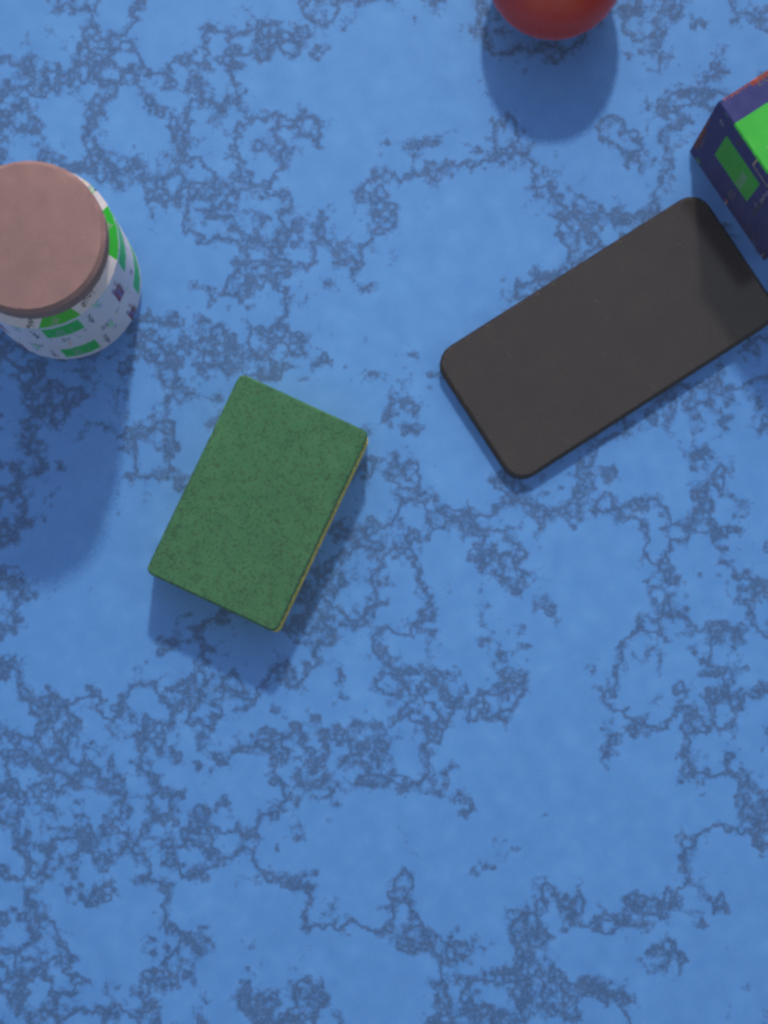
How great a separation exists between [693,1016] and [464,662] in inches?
8.13

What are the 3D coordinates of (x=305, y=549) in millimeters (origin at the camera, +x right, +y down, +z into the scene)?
(-38, 18, 895)

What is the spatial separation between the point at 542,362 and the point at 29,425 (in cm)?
26.1

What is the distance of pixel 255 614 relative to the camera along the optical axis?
2.926 feet

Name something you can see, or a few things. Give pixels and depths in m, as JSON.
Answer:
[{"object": "sponge", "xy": [259, 503], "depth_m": 0.897}]

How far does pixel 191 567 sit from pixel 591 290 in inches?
9.64

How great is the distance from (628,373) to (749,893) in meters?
0.265

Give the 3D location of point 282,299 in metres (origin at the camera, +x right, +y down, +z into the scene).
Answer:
(-0.052, -0.108, 0.934)

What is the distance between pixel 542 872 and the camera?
0.908 metres

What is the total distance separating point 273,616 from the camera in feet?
2.925

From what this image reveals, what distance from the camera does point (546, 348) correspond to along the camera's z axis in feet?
3.030

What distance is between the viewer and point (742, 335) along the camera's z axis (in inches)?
36.39

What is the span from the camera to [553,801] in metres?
0.911

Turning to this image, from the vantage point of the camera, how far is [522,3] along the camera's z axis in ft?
2.947

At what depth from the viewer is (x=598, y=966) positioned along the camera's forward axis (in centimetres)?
90.4
